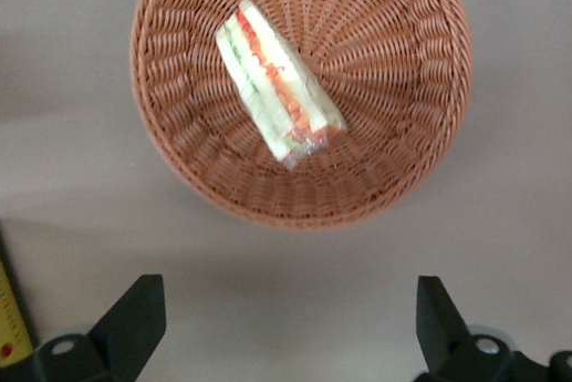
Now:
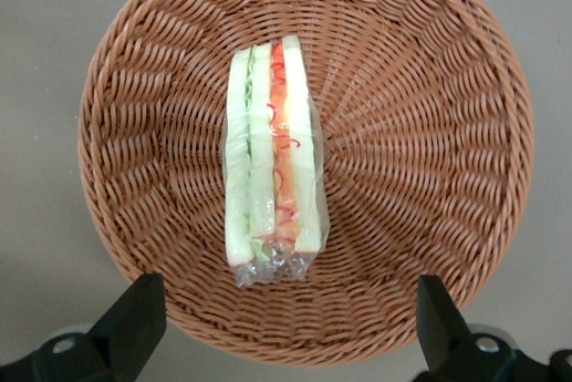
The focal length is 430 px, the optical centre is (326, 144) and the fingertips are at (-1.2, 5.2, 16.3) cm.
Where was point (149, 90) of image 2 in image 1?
[178, 91]
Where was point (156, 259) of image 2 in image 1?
[248, 195]
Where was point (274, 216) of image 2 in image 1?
[289, 118]
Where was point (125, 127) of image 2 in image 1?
[179, 124]
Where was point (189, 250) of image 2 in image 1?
[267, 180]
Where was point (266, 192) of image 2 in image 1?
[276, 106]
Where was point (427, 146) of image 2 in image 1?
[396, 46]
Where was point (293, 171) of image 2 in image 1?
[287, 85]
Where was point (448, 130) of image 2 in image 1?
[408, 30]
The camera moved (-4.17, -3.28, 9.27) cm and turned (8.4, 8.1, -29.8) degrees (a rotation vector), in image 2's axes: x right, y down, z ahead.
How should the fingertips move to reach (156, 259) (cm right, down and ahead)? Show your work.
Same point in image 1: (248, 195)
Lens distortion: small
Corrected for the turn = (248, 195) rotated by (-8.4, -8.1, 29.8) degrees = (150, 196)
Disparity in y = 196 - 259 = -63 px
Pixels from centre = 196 - 144 = 52 px
Depth = (focal length · move down - pixels from centre · move ahead) / disparity = (430 · (-3.28) - 52 · 9.27) / (-63) = (-1410.4 - 482.04) / (-63) = -1892.44 / (-63) = 30.0 cm
Right of the camera = (x - centre x) · depth / focal length = (156 - 326) · 30.0 / 430 = -11.9 cm
Down from the camera = (y - centre y) · depth / focal length = (259 - 144) · 30.0 / 430 = 8.0 cm
From the fingertips = (right, down, depth) - fingertips = (-11.9, 8.0, 30.0) - (-1.2, 5.2, 16.3) = (-10.7, 2.8, 13.7) cm
Between the fingers? no
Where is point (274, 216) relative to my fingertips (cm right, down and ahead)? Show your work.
Same point in image 1: (289, 118)
Lens distortion: small
Corrected for the turn = (289, 118) rotated by (-8.4, -8.1, 29.8) degrees = (231, 148)
Disparity in y = 148 - 216 = -68 px
Pixels from centre = 148 - 144 = 4 px
Depth = (focal length · move down - pixels from centre · move ahead) / disparity = (430 · (-3.28) - 4 · 9.27) / (-68) = (-1410.4 - 37.08) / (-68) = -1447.48 / (-68) = 21.3 cm
Right of the camera = (x - centre x) · depth / focal length = (274 - 326) · 21.3 / 430 = -2.6 cm
Down from the camera = (y - centre y) · depth / focal length = (216 - 144) · 21.3 / 430 = 3.6 cm
From the fingertips = (right, down, depth) - fingertips = (-2.6, 3.6, 21.3) - (-1.2, 5.2, 16.3) = (-1.4, -1.6, 5.0) cm
Between the fingers? no
